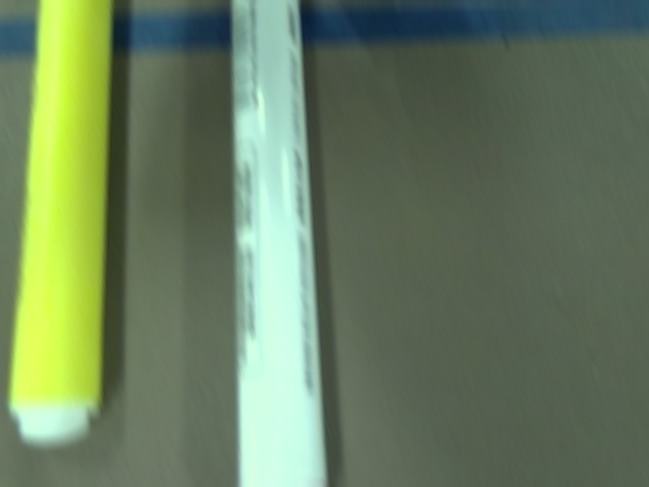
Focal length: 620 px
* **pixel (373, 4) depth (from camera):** 15.3 cm.
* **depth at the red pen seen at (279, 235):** 12.1 cm.
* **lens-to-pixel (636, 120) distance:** 14.8 cm.
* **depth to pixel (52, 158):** 12.3 cm.
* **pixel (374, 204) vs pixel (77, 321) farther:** Pixel (374, 204).
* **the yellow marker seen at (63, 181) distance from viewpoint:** 12.3 cm.
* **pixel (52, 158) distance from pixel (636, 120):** 13.1 cm.
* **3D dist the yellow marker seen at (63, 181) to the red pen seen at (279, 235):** 4.4 cm.
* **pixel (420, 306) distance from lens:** 13.2 cm.
